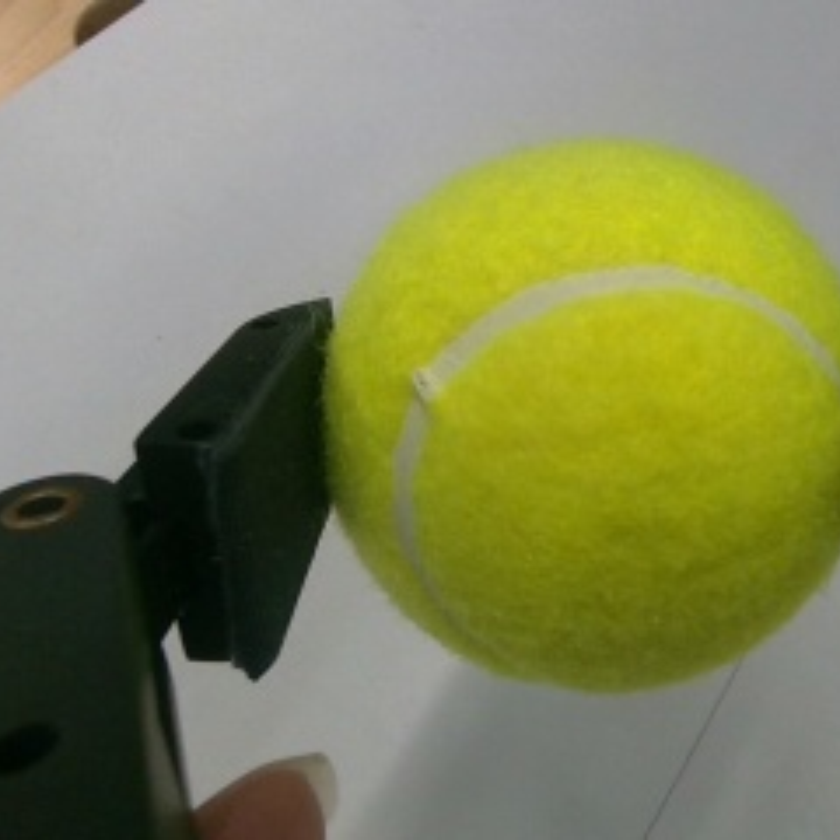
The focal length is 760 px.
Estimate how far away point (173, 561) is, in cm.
7.8
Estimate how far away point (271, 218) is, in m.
0.248
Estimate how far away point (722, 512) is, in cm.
8.3
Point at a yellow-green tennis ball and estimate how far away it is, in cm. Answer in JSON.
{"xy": [596, 369], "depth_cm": 7.9}
